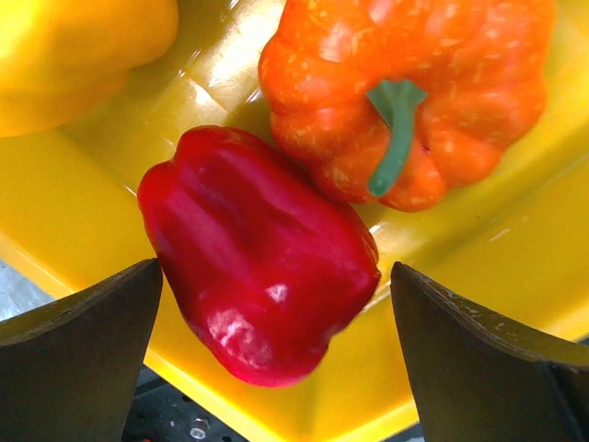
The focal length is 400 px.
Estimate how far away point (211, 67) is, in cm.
15.7
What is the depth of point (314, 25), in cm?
10.0
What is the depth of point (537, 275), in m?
0.133
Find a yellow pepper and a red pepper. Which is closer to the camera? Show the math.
Yellow pepper: pixel (12, 66), depth ~ 8.7 cm
Red pepper: pixel (267, 249), depth ~ 11.7 cm
Compare the depths: 8.7 < 11.7
Closer to the camera: yellow pepper
